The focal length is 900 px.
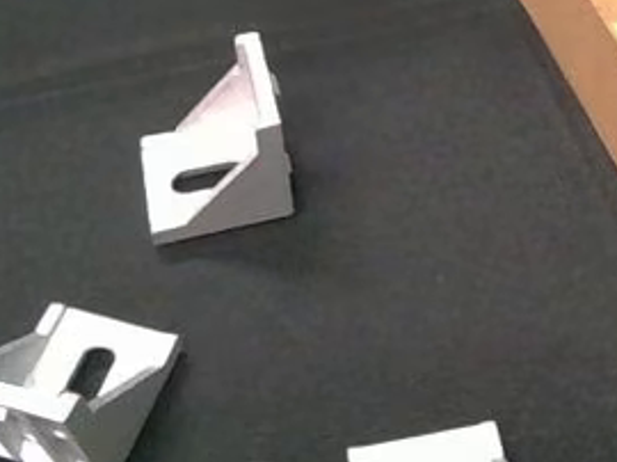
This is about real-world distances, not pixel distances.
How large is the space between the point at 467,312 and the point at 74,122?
0.135 m

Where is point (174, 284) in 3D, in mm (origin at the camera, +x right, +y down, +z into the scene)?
(-35, 14, 247)

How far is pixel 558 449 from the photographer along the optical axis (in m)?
0.213

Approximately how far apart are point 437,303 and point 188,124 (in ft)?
0.292

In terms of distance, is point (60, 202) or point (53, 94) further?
point (53, 94)

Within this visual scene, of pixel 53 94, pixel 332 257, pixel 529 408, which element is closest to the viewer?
pixel 529 408

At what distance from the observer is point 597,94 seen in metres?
0.261

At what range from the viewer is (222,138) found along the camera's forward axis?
0.858 ft

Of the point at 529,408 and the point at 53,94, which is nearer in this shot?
the point at 529,408

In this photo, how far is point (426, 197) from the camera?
0.846 ft

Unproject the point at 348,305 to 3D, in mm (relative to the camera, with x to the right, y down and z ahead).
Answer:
(11, 19, 240)

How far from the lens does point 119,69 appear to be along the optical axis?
29.6 centimetres

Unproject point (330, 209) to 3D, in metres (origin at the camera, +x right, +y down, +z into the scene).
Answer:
(0.007, -0.006, 0.258)

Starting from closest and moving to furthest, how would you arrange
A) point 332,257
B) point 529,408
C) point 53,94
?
point 529,408 < point 332,257 < point 53,94

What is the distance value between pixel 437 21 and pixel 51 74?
128 millimetres

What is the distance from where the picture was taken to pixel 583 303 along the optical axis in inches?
9.24

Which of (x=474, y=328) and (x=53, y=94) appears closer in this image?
(x=474, y=328)

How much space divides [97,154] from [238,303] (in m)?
0.070

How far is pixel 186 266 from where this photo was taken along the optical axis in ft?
0.822

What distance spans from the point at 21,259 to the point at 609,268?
16.1cm

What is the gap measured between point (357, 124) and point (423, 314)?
6.9 cm

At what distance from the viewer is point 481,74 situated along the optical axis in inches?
11.24

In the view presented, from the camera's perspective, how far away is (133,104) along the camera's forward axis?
0.942 feet
